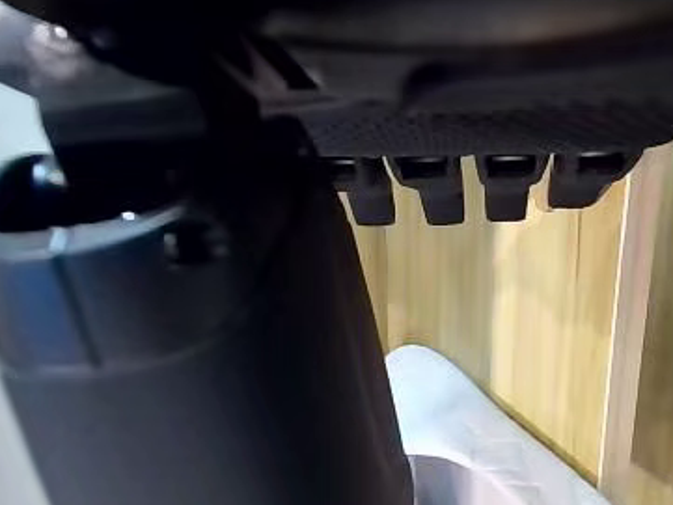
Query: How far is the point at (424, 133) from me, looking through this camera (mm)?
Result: ~66 mm.
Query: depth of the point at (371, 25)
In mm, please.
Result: ~53 mm.
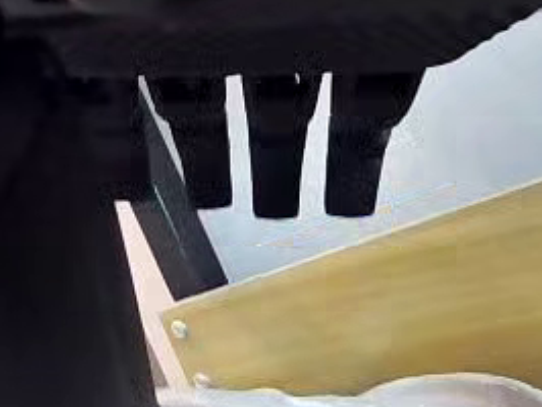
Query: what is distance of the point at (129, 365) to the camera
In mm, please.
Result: ~66 mm.
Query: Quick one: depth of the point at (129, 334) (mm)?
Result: ~66 mm.
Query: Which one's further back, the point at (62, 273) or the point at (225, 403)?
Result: The point at (225, 403).
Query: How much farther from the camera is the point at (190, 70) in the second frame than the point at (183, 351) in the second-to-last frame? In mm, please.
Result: 21 mm.
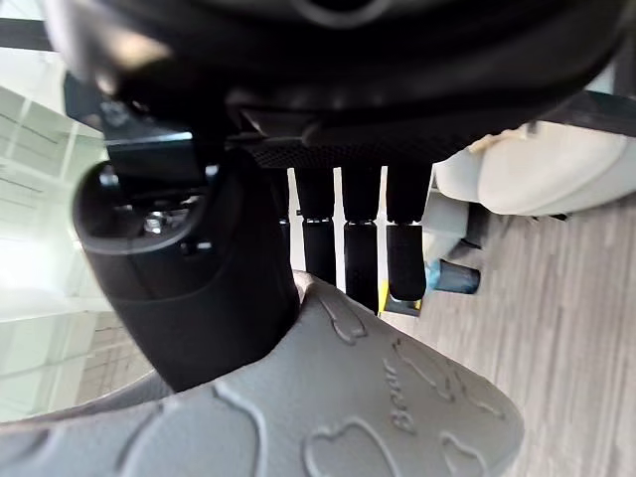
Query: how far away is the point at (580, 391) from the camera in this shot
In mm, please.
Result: ~914 mm.
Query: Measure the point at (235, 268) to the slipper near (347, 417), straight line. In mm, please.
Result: ~39 mm.
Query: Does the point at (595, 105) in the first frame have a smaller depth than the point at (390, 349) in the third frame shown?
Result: Yes.
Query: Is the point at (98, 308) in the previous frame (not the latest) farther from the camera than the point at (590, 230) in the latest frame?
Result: No.
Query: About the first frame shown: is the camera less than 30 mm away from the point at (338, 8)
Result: No.
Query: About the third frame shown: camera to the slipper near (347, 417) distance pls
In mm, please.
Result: ~62 mm.
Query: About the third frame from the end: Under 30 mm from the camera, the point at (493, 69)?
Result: No.
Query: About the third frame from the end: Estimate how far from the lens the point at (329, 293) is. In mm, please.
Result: ~63 mm.
